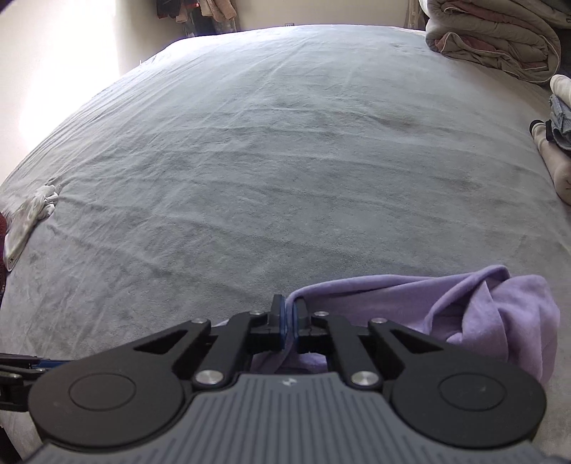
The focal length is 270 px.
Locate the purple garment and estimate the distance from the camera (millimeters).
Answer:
(410,303), 142 millimeters

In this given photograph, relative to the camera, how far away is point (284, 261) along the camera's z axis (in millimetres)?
214

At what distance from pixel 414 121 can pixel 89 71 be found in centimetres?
212.3

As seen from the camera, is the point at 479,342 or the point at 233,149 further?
the point at 233,149

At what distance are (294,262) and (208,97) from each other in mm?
446

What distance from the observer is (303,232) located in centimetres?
23.0

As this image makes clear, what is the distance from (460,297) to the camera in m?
0.130

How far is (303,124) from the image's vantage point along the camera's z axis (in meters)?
0.347

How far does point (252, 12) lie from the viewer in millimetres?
1761

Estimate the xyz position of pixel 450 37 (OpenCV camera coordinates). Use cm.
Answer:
(50.6, -61.8, 52.3)

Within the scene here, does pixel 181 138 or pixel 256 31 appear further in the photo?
pixel 256 31

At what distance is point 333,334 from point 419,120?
0.361 metres

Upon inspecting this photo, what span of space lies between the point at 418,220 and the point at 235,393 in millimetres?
219

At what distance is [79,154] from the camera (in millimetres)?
455

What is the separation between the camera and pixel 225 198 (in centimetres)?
27.2

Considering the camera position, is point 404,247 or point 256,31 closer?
point 404,247

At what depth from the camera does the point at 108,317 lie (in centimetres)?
20.0

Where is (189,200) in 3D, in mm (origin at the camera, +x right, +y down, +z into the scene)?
(-108, -41, 280)
